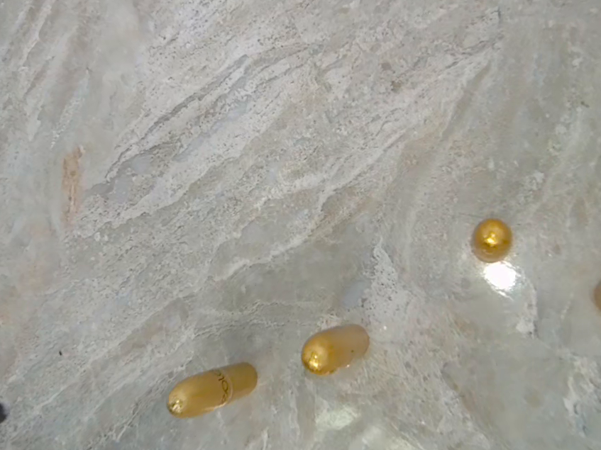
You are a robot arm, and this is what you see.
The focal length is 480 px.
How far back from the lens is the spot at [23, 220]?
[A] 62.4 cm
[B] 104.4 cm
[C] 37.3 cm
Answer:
[C]
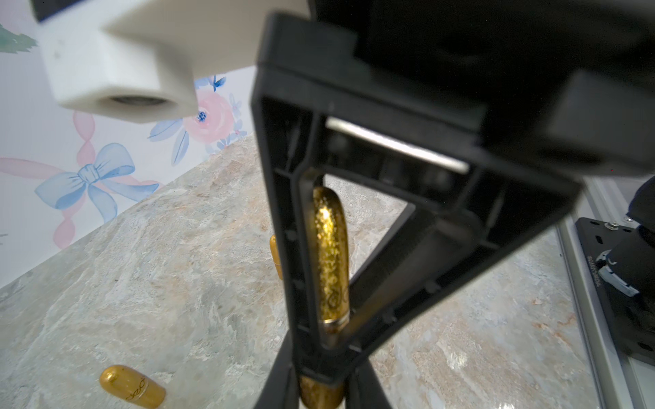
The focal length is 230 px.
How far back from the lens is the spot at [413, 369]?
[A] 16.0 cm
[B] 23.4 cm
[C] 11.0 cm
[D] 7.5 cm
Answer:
[B]
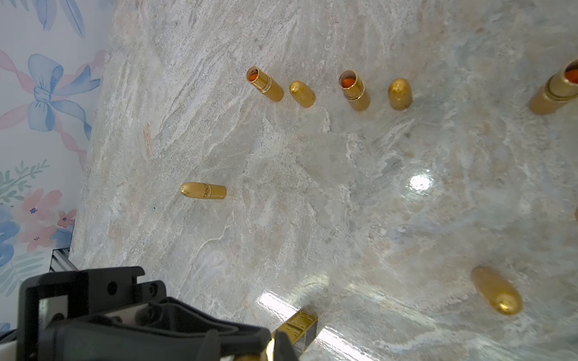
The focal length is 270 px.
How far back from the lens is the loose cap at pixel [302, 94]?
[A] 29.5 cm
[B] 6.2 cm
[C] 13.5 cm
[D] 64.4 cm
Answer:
[A]
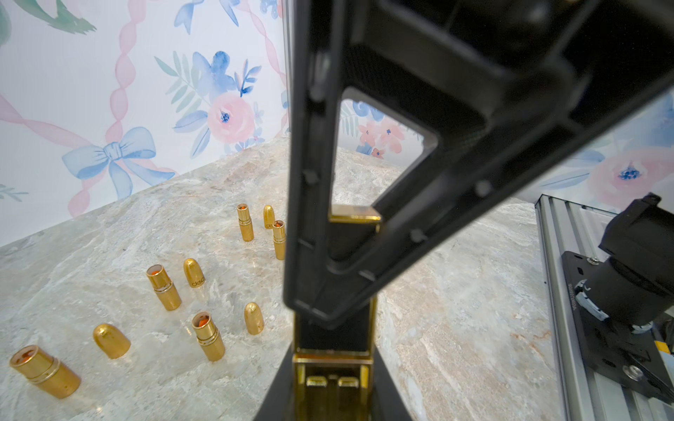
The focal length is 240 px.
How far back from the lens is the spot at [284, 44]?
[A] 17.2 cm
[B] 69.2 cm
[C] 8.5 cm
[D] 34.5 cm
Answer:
[B]
